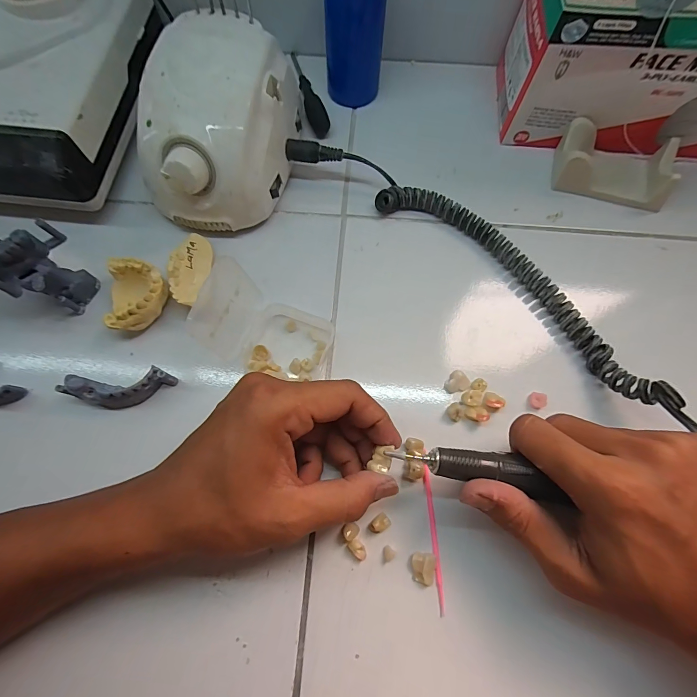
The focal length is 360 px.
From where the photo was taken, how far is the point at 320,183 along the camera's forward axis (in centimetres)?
31.9

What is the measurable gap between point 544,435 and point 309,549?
6.26 inches

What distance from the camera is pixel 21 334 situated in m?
0.27

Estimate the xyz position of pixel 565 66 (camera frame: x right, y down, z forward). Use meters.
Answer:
(0.157, -0.204, 0.266)

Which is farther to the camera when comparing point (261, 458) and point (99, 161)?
point (99, 161)

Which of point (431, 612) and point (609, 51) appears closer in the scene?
point (431, 612)

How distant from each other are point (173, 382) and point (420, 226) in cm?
23.4

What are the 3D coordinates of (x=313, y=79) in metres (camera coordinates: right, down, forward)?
(-0.035, -0.263, 0.353)

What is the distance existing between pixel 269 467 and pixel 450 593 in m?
0.14

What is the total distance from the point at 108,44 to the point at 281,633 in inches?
17.25

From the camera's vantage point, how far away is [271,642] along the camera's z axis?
20.9 centimetres

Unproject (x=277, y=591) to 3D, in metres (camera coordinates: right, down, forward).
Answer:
(-0.044, 0.151, 0.218)

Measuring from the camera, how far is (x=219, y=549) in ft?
0.58

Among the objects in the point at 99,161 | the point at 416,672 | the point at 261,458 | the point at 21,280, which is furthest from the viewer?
the point at 99,161

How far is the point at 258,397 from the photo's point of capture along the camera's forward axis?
180mm

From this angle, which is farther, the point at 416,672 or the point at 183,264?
the point at 183,264

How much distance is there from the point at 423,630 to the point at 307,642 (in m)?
0.07

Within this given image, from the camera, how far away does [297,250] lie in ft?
0.98

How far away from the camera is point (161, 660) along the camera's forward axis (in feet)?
0.69

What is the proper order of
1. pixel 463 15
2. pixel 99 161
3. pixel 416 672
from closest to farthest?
pixel 416 672
pixel 99 161
pixel 463 15

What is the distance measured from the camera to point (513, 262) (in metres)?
0.28

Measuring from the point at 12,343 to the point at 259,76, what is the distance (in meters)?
0.27

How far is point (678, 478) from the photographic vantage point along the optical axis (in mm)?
165
